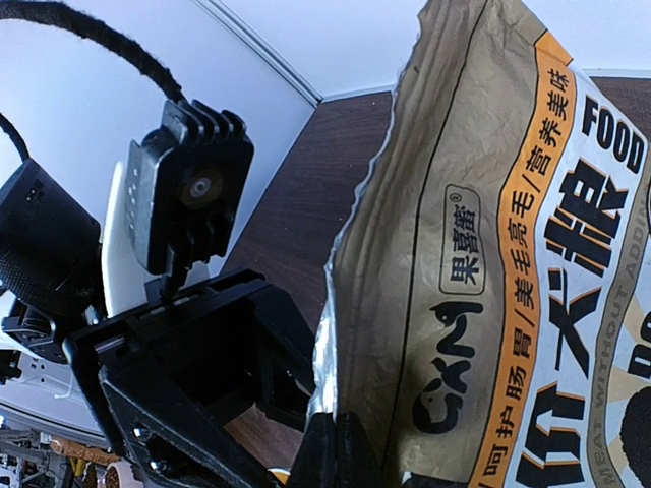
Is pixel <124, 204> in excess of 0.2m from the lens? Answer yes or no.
no
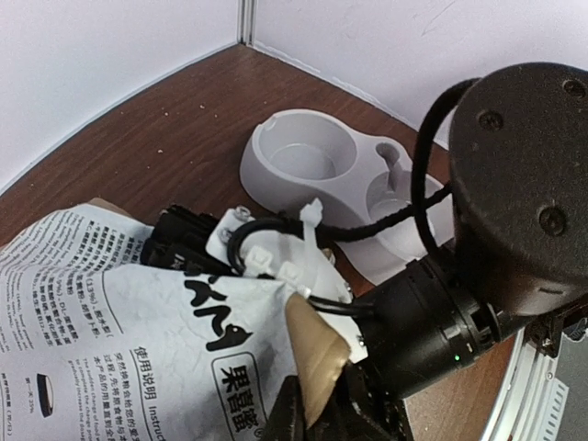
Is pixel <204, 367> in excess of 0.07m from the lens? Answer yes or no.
yes
